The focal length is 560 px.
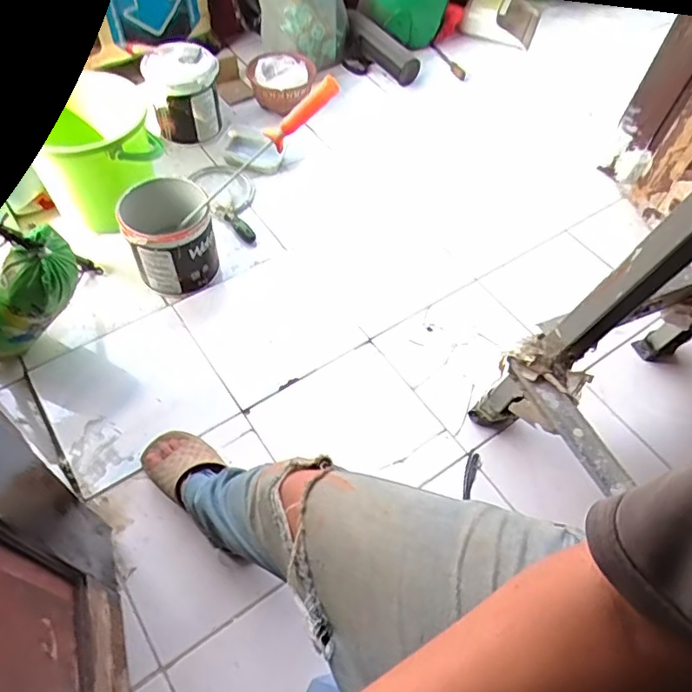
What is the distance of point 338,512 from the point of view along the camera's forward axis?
18.35 inches

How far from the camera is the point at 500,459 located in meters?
1.006

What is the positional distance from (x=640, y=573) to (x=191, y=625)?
0.785 meters

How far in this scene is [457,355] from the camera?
1118 mm

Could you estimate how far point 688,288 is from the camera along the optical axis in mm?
950

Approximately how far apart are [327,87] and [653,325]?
788 mm

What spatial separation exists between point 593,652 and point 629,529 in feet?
0.229

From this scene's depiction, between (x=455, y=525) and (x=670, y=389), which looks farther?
(x=670, y=389)

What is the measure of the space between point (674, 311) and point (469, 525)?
0.773m

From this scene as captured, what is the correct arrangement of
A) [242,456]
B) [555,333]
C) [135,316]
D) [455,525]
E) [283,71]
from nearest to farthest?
1. [455,525]
2. [555,333]
3. [242,456]
4. [135,316]
5. [283,71]

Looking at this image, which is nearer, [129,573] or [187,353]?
[129,573]

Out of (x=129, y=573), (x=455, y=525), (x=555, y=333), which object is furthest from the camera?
(x=129, y=573)

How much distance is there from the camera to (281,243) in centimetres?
136.8

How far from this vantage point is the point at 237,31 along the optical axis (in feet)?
6.529

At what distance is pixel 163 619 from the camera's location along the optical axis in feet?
2.803

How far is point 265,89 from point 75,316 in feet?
2.914

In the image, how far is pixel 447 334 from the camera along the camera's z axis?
115.6 cm

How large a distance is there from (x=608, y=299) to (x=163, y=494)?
75.5cm

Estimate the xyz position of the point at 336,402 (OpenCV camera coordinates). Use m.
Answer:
(-0.019, 0.107, 1.060)

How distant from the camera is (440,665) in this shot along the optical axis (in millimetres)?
278

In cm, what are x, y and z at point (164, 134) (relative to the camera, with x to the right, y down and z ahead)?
(-51.9, -60.6, 159.8)

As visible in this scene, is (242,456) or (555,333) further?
(242,456)

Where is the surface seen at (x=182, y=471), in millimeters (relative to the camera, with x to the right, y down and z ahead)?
(-271, 209, 928)
